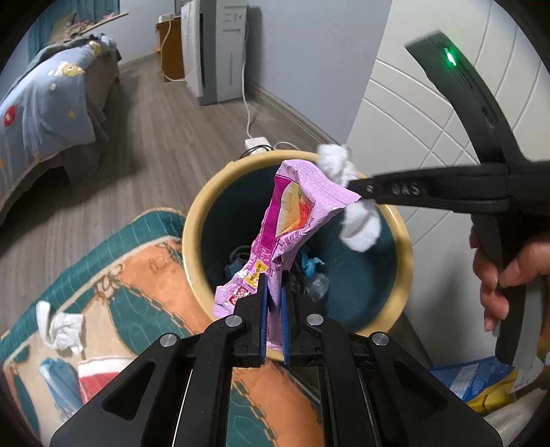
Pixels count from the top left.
[request] distance camera point (210, 283)
Answer in a sentence.
[reply] It's about 7.3 inches away.
[request] distance point (287, 102) and point (348, 274)
Answer in a sentence.
[reply] I'd say 28.9 inches.
[request] distance from camera to the grey wood-plank floor at (165, 138)? Answer in a sentence.
[reply] I'd say 28.2 inches.
[request] Which is nearer in depth, the white upright appliance at (217, 52) or the twisted white paper tissue at (361, 227)? Answer in a sentence.
[reply] The closer one is the twisted white paper tissue.
